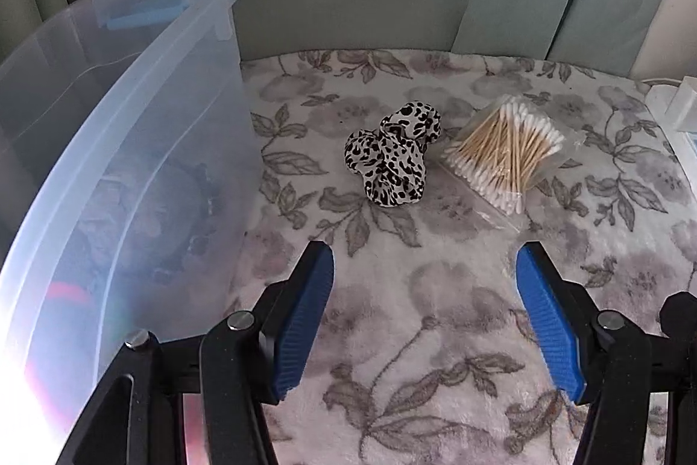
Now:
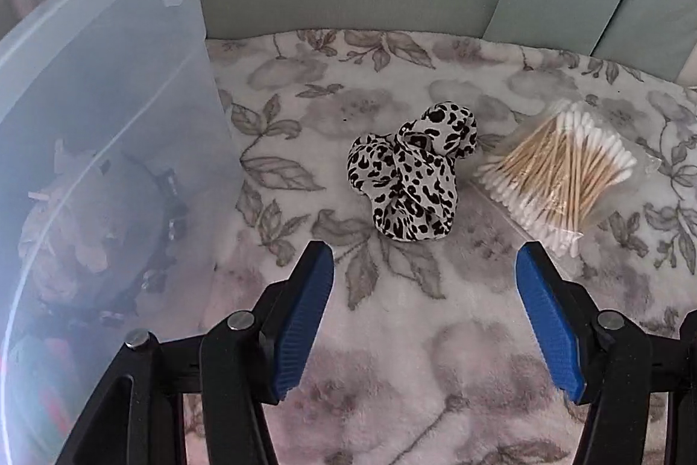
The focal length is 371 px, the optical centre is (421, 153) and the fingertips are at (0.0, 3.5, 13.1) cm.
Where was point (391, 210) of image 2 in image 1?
[378, 184]
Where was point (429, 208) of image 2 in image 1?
[405, 178]
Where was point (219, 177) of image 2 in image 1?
[244, 168]
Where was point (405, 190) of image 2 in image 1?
[386, 166]
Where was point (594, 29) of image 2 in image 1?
[545, 37]
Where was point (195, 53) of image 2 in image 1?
[230, 81]
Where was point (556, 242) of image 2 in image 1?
[504, 202]
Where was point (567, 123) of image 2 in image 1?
[507, 111]
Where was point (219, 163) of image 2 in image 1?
[243, 157]
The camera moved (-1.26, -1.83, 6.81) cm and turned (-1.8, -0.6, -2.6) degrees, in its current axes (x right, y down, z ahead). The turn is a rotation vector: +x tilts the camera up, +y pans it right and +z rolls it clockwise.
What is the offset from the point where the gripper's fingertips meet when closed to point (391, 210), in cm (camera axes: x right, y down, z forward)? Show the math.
In image 1: (378, 184)
Lens distortion: small
Corrected for the turn = (378, 184) rotated by (1.8, 0.6, 2.6) degrees = (381, 170)
Shift in y = 170 - 210 = -40 px
Pixels from centre = 170 - 153 = 17 px
Depth = (focal length · move down - pixels from centre · move ahead) / shift = (371 · (-1.83) - 17 · 6.81) / (-40) = (-678.93 - 115.77) / (-40) = -794.7 / (-40) = 19.9 cm
Right of the camera = (x - centre x) · depth / focal length = (391 - 421) · 19.9 / 371 = -1.6 cm
Down from the camera = (y - centre y) · depth / focal length = (210 - 153) · 19.9 / 371 = 3.1 cm
Offset = (right, down, depth) - fingertips = (-1.6, 3.1, 19.9) - (0.0, 3.5, 13.1) = (-1.6, -0.4, 6.8) cm
Between the fingers? no
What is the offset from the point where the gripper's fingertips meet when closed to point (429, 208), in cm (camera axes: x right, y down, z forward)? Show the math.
In image 1: (405, 178)
Lens distortion: small
Corrected for the turn = (405, 178) rotated by (1.8, 0.6, 2.6) degrees = (408, 166)
Shift in y = 166 - 208 = -42 px
Pixels from centre = 166 - 153 = 13 px
Depth = (focal length · move down - pixels from centre · move ahead) / shift = (371 · (-1.83) - 13 · 6.81) / (-42) = (-678.93 - 88.53) / (-42) = -767.46 / (-42) = 18.3 cm
Right of the camera = (x - centre x) · depth / focal length = (429 - 421) · 18.3 / 371 = 0.4 cm
Down from the camera = (y - centre y) · depth / focal length = (208 - 153) · 18.3 / 371 = 2.7 cm
Offset = (right, down, depth) - fingertips = (0.4, 2.7, 18.3) - (0.0, 3.5, 13.1) = (0.4, -0.8, 5.2) cm
Between the fingers? no
